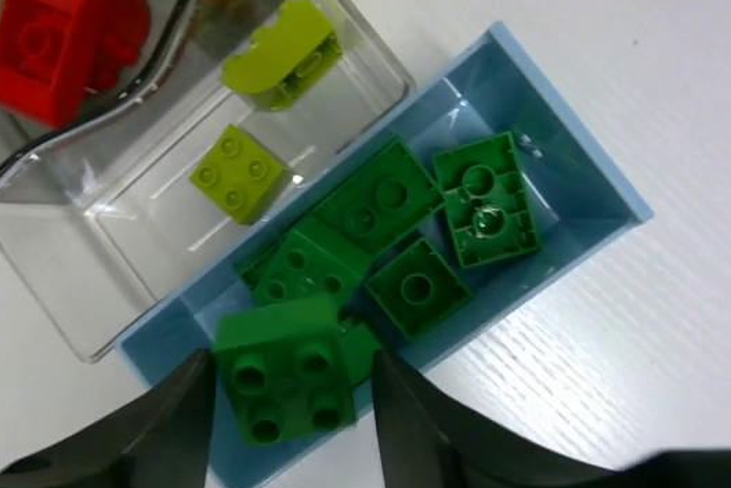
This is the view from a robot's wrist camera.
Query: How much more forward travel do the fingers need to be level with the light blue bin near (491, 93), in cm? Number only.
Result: 10.0
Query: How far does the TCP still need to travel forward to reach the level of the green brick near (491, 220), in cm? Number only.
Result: 7.6
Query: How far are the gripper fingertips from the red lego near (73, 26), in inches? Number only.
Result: 6.3
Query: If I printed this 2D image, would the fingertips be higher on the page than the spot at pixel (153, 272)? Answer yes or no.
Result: no
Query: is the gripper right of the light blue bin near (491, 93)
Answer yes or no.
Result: no
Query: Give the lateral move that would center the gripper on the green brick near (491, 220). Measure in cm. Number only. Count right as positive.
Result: 7.7
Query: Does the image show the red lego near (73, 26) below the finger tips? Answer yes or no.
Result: no
